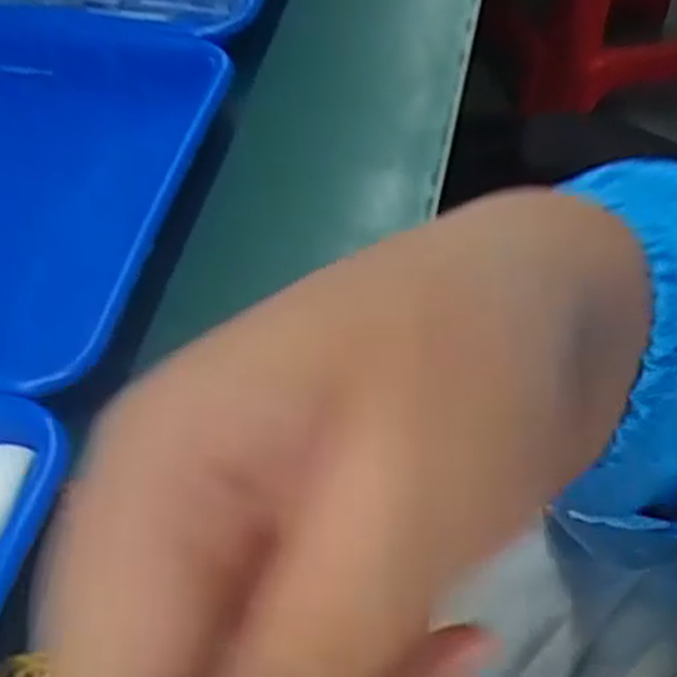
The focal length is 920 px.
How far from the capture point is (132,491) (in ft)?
0.45

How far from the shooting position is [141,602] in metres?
0.13

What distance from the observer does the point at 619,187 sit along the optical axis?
0.817ft

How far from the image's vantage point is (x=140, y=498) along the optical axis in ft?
0.45

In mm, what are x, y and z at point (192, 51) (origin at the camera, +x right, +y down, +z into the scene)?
(-78, -151, 497)

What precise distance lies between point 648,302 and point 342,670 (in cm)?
13.0

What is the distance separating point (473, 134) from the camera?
0.91m

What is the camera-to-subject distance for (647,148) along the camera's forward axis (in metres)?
0.94

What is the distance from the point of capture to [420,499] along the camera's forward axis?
5.87 inches

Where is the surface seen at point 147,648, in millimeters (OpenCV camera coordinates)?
(-28, 46, 131)

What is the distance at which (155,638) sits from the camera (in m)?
0.13

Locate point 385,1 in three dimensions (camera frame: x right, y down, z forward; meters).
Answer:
(0.029, -0.211, 0.598)

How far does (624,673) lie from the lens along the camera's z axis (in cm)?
26.7
